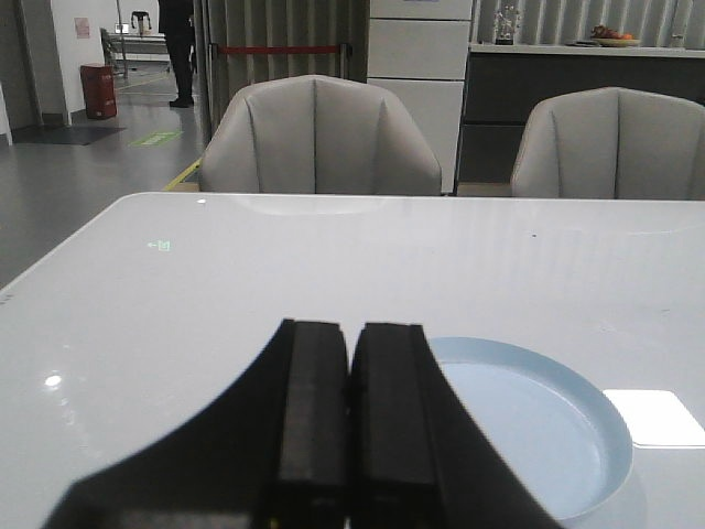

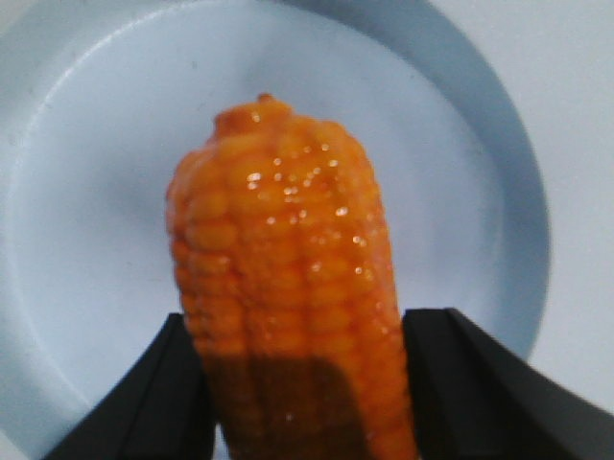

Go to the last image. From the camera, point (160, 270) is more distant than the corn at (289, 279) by 75 mm.
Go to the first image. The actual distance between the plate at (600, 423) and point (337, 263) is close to 340 mm.
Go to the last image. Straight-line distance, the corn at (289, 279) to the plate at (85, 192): 100 mm.
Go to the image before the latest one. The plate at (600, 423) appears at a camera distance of 390 mm.
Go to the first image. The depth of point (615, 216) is 839 mm.
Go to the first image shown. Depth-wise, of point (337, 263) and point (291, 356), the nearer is point (291, 356).
